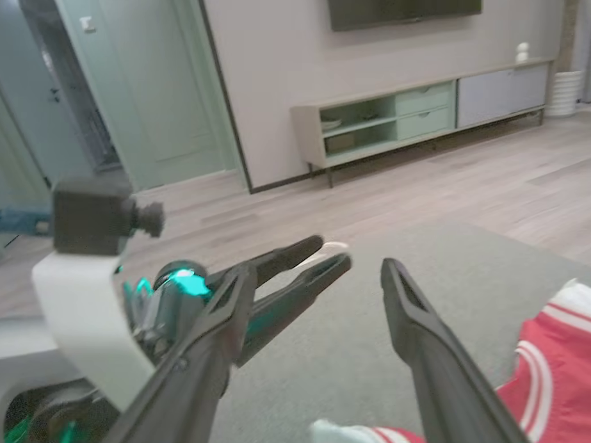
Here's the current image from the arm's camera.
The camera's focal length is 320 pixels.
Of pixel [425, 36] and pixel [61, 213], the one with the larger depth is pixel [425, 36].
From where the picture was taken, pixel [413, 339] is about 0.08 meters away.
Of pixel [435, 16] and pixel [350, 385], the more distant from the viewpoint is pixel [435, 16].
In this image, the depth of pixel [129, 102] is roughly 2.61 meters.
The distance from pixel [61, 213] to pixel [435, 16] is 2.66 meters.
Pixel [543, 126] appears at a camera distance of 2.39 meters.
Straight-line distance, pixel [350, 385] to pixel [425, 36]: 2.60 meters.
